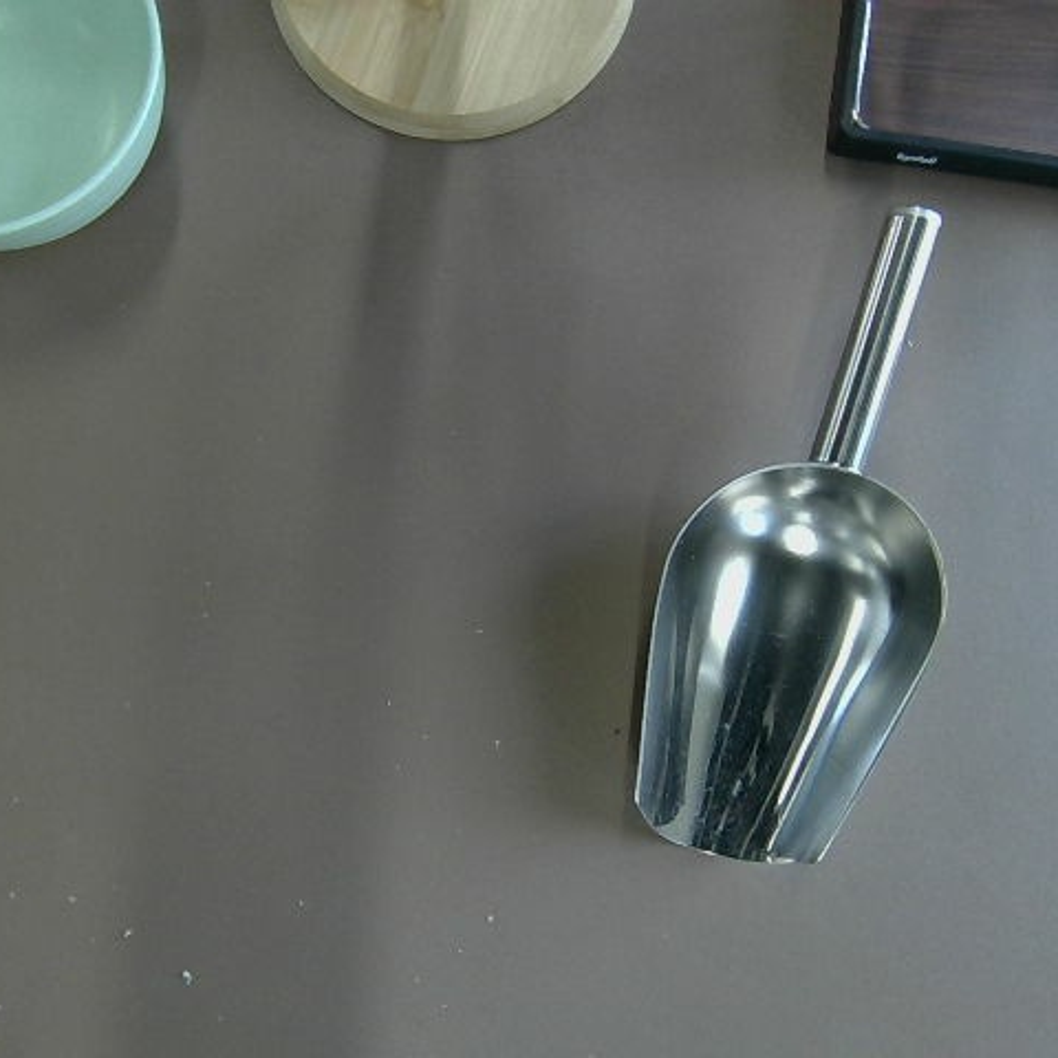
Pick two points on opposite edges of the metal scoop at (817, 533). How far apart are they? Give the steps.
Actual size ≈ 8.3 cm
Edge pixels: (726, 487), (943, 596)
Size in the image = sqrt((943 - 726)^2 + (596 - 487)^2) = 243 px
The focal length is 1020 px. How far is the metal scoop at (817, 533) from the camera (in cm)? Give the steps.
Depth = focal length * actual size / size in the image = 1020 * 8.3 / 243 = 34.8 cm
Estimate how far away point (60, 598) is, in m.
0.39
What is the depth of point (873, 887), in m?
0.38
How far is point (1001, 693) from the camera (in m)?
0.39
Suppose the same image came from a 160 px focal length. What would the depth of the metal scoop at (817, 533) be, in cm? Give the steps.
Depth = focal length * actual size / size in the image = 160 * 8.3 / 243 = 5.5 cm
